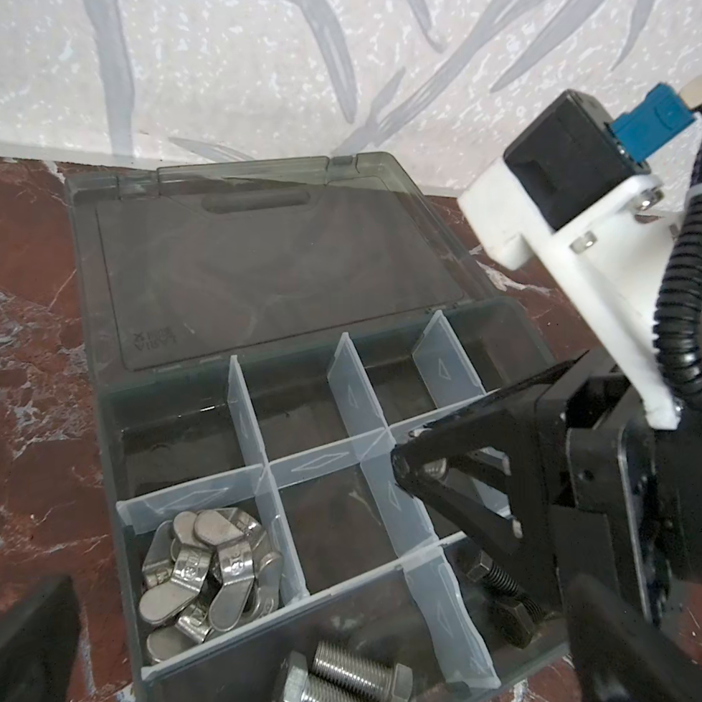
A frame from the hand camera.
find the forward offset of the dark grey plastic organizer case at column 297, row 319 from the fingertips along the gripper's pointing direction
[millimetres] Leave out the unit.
277
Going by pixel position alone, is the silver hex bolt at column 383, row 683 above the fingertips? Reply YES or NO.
NO
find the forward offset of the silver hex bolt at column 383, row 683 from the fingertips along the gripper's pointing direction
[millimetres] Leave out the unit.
80
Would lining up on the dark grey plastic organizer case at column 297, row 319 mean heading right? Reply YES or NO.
NO
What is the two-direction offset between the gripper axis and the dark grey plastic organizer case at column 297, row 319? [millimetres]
left: 18; down: 73
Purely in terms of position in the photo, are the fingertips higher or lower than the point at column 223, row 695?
higher
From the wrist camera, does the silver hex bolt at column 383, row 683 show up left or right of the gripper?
right
